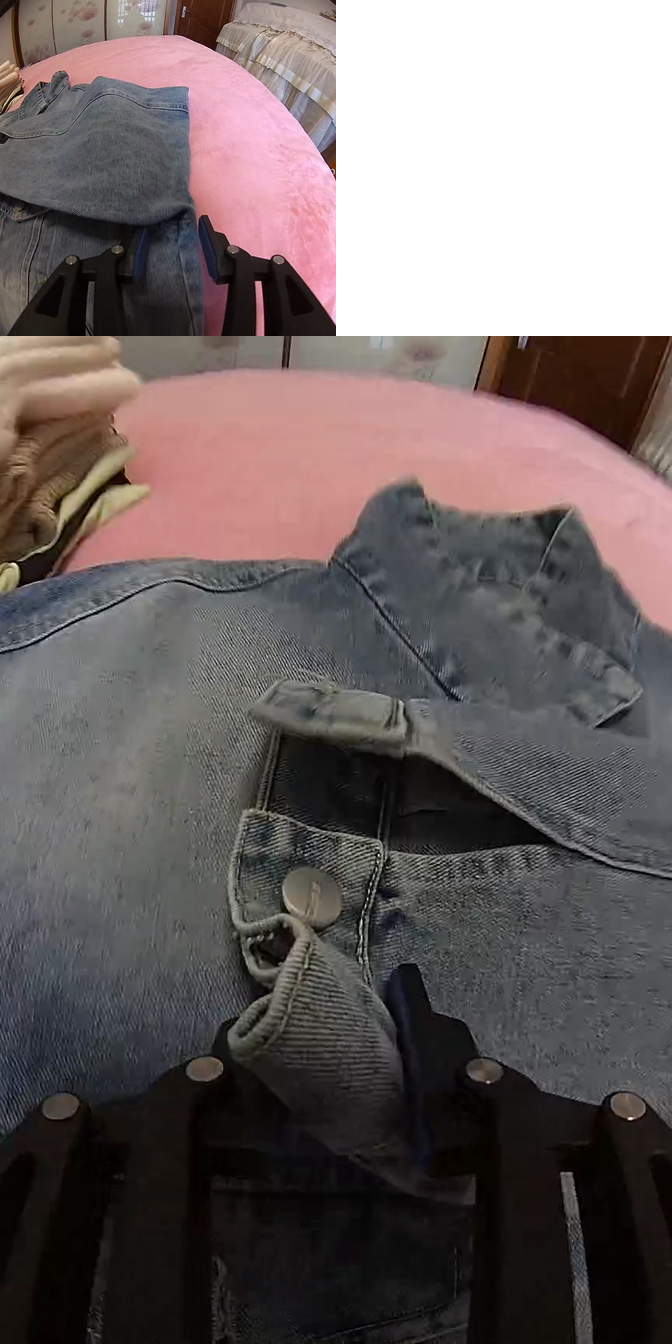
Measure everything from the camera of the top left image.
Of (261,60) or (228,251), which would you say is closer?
(228,251)

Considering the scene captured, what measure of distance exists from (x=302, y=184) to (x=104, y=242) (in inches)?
9.63

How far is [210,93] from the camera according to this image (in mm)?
268

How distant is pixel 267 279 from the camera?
57mm

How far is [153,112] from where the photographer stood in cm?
19.2

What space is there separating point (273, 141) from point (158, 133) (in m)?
0.18

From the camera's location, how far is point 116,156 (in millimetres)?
125

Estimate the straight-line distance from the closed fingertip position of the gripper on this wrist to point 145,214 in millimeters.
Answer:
30

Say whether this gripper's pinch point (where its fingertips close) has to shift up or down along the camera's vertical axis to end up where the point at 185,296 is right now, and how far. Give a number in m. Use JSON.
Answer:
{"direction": "down", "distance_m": 0.050}

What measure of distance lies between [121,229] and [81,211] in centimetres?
3.6

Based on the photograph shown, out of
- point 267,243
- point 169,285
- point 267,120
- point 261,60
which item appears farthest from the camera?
point 261,60

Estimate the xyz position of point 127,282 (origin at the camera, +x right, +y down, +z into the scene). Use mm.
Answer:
(-21, 56, 61)

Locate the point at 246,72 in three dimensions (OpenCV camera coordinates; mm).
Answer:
(245, -310, 396)

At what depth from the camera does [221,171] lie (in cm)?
16.0

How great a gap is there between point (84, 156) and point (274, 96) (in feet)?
1.48

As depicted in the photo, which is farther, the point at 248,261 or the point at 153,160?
the point at 153,160

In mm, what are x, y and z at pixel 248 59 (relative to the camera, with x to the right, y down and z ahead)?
(594, -838, 878)

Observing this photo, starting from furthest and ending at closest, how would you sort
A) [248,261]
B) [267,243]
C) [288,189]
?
[288,189], [267,243], [248,261]

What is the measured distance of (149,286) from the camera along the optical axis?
9.2 cm

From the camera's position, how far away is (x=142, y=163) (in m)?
0.13

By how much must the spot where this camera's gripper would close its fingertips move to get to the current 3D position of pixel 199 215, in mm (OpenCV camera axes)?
(21, -4, 4)

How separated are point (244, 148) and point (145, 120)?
0.13 metres

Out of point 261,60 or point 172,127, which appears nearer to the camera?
point 172,127

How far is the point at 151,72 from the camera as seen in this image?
327mm

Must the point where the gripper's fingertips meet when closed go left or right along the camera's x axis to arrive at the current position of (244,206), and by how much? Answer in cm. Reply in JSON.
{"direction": "right", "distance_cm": 6.8}

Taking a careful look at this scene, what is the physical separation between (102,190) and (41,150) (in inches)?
5.72

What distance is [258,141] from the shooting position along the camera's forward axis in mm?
197
